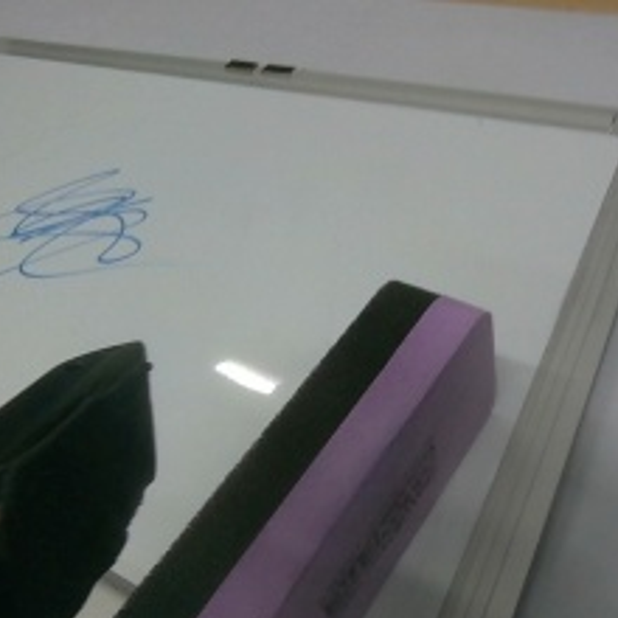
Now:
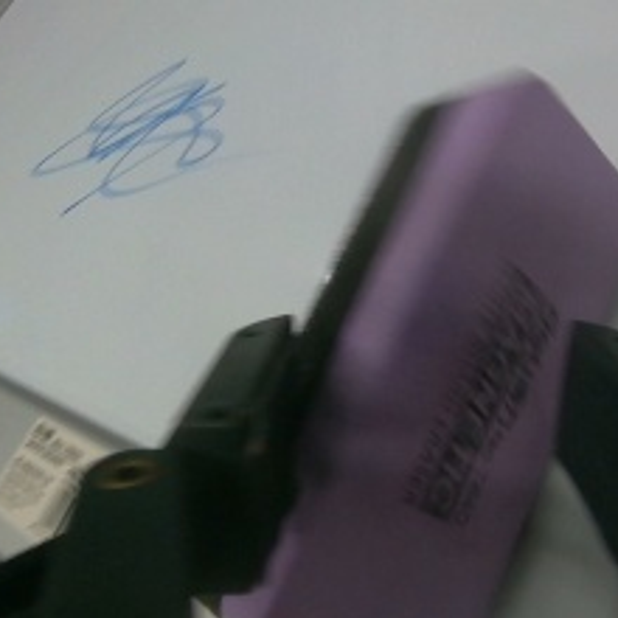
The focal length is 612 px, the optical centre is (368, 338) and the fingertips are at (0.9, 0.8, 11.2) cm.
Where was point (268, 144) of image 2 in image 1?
[184, 258]
